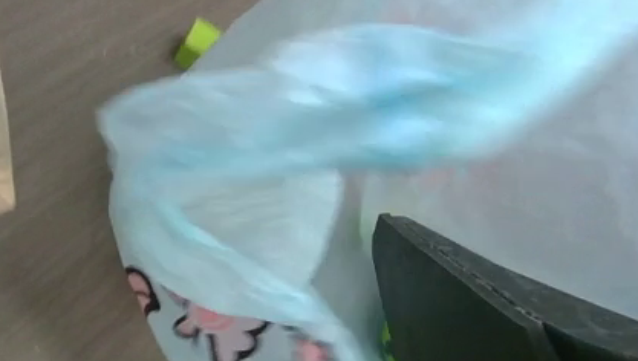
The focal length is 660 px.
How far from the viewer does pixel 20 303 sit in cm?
35.3

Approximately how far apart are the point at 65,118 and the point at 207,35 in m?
0.117

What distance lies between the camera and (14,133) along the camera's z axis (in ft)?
1.252

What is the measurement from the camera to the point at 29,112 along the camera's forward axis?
0.391 meters

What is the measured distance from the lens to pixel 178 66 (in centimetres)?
46.4

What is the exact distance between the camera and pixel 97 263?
1.260 feet

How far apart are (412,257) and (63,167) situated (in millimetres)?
316

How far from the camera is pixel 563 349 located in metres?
0.084

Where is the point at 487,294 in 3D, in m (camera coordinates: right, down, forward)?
(0.023, 0.016, 0.102)

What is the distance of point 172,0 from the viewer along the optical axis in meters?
0.479

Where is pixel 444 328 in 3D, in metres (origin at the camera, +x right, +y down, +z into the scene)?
(0.020, 0.024, 0.116)

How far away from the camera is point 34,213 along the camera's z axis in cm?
37.3

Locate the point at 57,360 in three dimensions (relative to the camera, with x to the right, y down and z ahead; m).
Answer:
(-0.145, 0.101, 0.354)

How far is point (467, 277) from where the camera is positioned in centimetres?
10.9
